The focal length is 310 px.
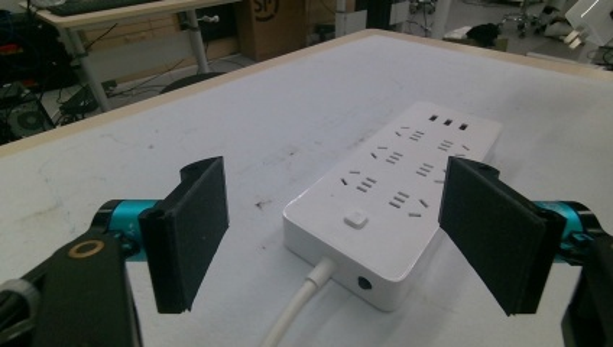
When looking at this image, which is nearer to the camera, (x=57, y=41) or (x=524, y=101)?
(x=524, y=101)

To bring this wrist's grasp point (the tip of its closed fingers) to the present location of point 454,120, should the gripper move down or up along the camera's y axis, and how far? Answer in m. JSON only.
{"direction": "up", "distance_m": 0.058}

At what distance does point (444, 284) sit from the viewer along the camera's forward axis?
0.636ft

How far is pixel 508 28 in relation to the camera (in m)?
3.431

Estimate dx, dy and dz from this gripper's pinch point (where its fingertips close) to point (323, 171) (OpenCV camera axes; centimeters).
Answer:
(0.5, -1.0, 17.5)

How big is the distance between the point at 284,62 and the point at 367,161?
0.341 metres

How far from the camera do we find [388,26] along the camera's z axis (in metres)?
1.469

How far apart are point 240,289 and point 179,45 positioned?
185.6 centimetres

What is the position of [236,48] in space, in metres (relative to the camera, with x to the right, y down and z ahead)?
(-0.610, -1.085, 2.711)

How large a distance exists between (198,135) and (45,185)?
0.144 m

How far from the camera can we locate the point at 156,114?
1.273 ft

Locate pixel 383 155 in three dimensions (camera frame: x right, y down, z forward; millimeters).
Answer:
(62, -15, 254)

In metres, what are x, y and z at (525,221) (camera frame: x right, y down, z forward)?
(0.049, 0.011, 0.070)

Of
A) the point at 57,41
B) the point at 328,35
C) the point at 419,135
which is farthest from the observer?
the point at 328,35

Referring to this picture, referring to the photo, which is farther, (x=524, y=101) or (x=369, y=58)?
(x=369, y=58)

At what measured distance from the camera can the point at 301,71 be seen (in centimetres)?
49.4

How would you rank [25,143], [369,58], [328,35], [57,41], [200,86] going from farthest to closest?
[328,35]
[57,41]
[369,58]
[200,86]
[25,143]

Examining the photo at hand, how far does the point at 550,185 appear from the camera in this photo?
0.265 meters

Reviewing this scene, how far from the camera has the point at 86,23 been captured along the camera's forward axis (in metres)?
1.070

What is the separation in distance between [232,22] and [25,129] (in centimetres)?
177.8

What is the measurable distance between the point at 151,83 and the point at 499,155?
2334 mm

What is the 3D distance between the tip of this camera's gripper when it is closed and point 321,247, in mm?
84

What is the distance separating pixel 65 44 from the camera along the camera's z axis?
206.6cm

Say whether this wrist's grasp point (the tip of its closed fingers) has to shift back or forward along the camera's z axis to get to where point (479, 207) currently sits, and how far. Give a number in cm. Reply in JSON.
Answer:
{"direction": "back", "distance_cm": 2.6}

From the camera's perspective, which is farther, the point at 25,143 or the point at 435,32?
the point at 435,32

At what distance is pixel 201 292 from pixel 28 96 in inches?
63.03

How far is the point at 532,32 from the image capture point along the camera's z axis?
3.335 m
